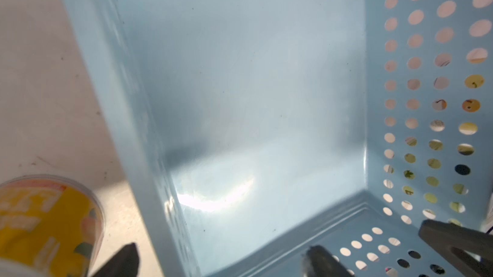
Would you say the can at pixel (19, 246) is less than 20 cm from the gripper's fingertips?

Yes

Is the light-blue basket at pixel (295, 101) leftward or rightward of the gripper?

Right

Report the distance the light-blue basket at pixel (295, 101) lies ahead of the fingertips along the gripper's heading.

Around 0.098 m

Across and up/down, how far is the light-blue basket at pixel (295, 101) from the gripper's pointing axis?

0.057 m to the right; 0.040 m up

